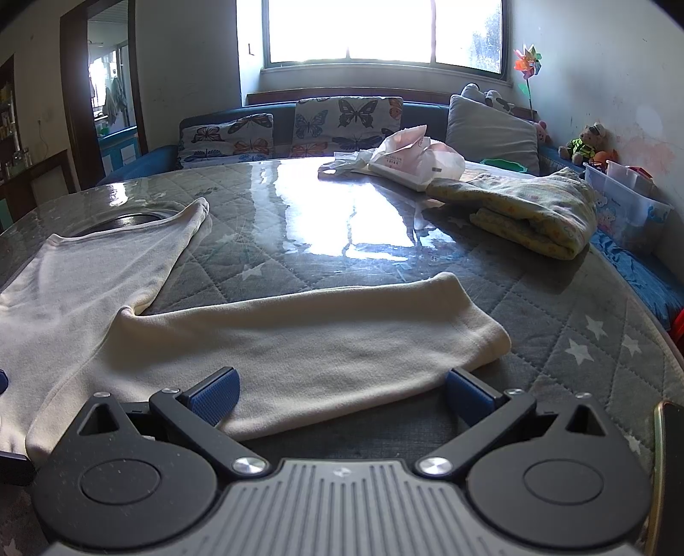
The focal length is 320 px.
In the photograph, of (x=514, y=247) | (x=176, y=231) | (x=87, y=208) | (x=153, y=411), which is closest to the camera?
(x=153, y=411)

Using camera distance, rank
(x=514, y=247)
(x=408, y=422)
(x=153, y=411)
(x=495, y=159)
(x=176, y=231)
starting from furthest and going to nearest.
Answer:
(x=495, y=159) > (x=176, y=231) > (x=514, y=247) > (x=408, y=422) > (x=153, y=411)

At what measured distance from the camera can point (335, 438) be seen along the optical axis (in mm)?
132

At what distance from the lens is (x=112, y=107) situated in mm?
2639

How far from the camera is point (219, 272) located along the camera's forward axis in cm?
24.1

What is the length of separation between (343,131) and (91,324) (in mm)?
1698

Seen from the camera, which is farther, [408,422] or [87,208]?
[87,208]

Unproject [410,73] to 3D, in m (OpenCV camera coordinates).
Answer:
(0.542, -1.762, 2.027)

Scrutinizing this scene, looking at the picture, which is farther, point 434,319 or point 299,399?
point 434,319

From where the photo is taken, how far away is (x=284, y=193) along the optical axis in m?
0.39

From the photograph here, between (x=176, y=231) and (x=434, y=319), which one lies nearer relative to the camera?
(x=434, y=319)

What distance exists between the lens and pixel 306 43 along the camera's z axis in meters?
2.02

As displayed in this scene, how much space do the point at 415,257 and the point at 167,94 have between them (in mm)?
2260

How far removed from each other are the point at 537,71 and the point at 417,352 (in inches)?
90.83

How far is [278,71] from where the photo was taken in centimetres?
202.4

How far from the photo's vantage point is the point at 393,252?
0.26m

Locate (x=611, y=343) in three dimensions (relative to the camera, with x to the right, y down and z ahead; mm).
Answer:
(195, 35, 165)

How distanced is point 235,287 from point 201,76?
2.11 meters

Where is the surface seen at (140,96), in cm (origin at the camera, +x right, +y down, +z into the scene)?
(-143.4, -141.2, 157.0)

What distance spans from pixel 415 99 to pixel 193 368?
227.6cm

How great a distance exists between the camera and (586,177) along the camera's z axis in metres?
1.07

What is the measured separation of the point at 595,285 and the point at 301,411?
0.884 ft

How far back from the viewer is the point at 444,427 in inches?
5.27
